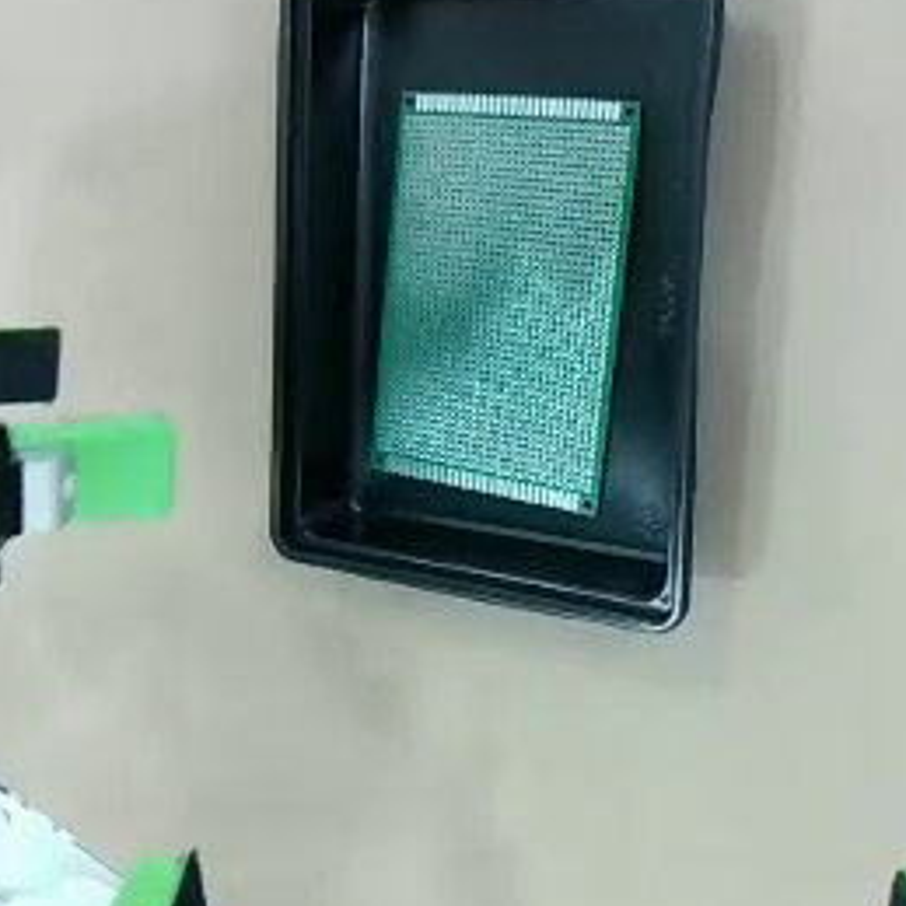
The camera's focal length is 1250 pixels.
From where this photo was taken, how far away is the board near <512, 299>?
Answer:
365 millimetres
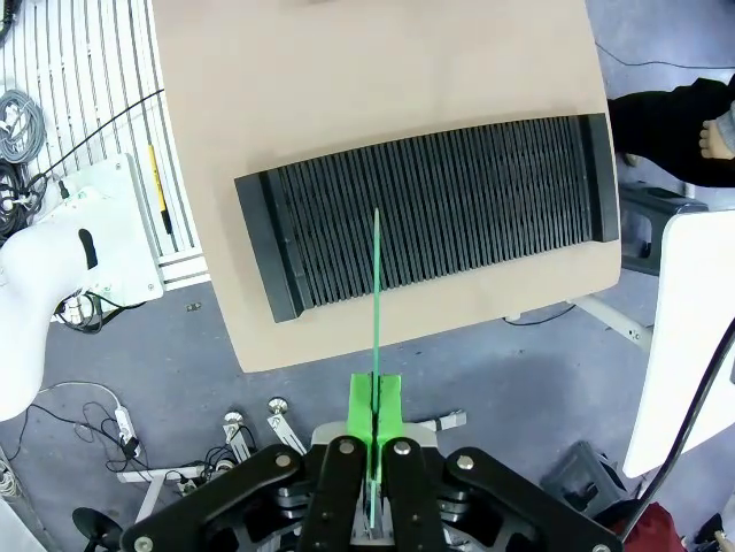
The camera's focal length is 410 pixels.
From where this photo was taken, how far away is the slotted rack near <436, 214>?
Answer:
500 millimetres
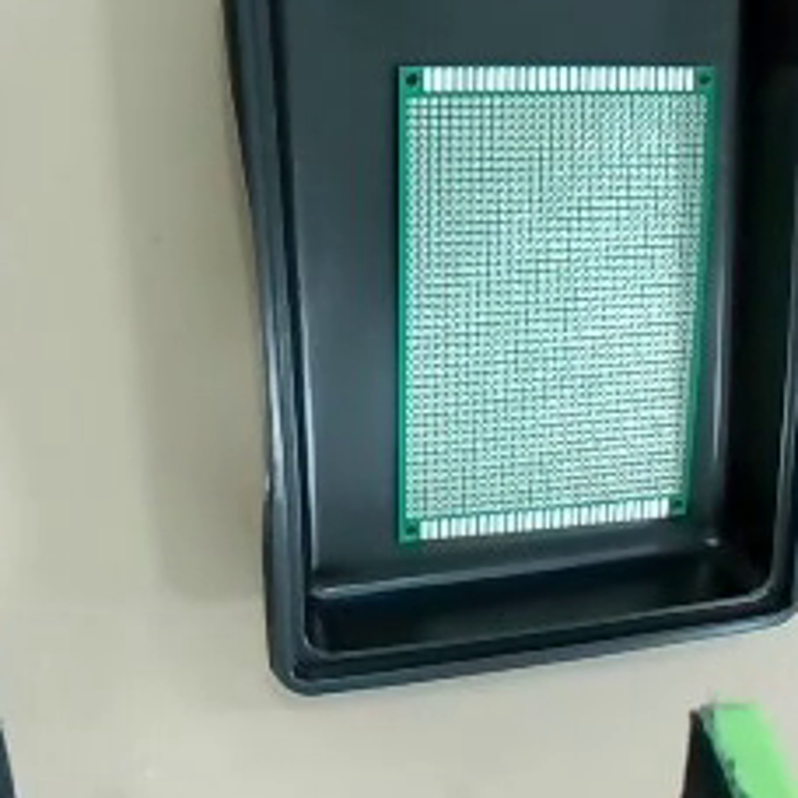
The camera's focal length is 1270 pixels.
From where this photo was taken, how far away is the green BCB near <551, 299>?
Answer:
307 millimetres
